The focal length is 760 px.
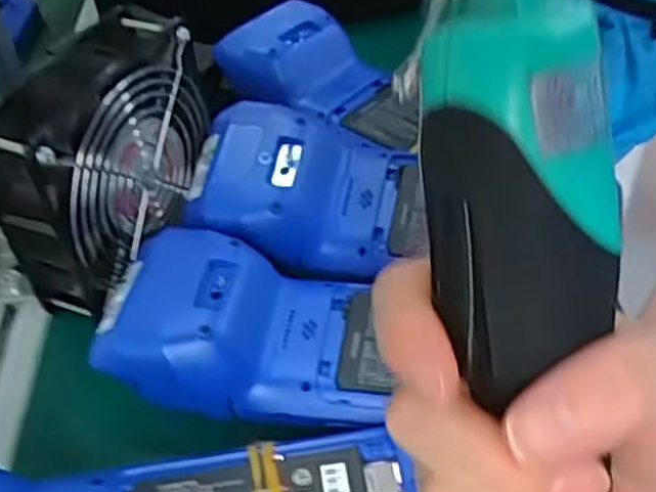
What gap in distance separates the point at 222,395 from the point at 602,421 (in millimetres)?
209

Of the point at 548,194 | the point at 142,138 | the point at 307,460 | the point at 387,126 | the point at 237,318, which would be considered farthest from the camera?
the point at 387,126

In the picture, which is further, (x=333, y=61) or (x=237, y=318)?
(x=333, y=61)

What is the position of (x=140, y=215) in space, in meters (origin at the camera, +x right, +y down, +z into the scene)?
(-0.093, -0.015, 0.380)

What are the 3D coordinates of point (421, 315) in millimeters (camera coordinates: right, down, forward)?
(20, 15, 164)

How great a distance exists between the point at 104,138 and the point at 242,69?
146 mm

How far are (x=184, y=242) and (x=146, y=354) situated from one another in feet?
0.201

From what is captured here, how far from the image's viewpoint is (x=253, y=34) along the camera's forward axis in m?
0.482

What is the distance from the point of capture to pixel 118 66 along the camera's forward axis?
0.360 meters

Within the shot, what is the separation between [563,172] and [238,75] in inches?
14.10

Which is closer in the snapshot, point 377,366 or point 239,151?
point 377,366

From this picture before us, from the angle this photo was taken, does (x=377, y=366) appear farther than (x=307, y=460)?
Yes

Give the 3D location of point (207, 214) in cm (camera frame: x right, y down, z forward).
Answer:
(-6.1, -1.6, 38.4)

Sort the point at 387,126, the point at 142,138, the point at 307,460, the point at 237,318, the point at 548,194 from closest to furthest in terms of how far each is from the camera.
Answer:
1. the point at 548,194
2. the point at 307,460
3. the point at 237,318
4. the point at 142,138
5. the point at 387,126

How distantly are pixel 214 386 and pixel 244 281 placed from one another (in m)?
0.049

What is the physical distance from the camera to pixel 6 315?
1.339ft

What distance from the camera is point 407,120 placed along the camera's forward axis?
466 millimetres

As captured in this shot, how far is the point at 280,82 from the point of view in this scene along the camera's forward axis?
47.9 centimetres

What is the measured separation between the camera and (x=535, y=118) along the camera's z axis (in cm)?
15.0

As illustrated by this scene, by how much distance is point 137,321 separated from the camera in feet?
1.093

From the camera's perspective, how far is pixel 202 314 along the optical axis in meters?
0.329

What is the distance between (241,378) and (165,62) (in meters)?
0.157

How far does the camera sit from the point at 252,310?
0.345 metres
